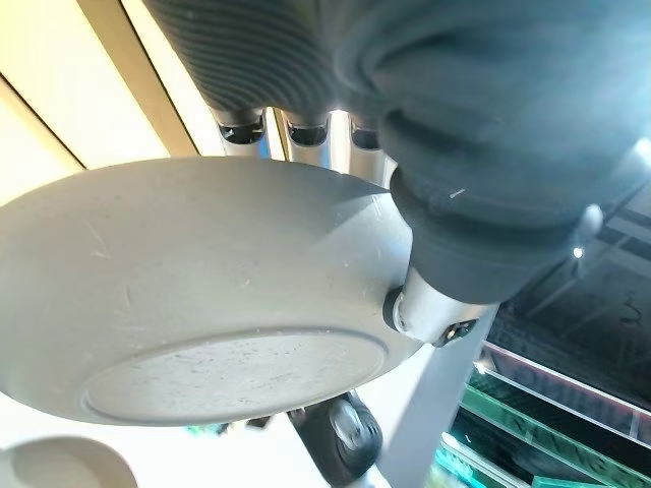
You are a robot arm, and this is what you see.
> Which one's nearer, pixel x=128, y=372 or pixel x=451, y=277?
Pixel x=451, y=277
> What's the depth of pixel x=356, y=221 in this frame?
3.4 inches
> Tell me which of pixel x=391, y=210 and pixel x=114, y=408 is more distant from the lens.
Pixel x=114, y=408
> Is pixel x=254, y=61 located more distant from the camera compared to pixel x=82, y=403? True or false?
False
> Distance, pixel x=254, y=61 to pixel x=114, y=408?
5.7 inches
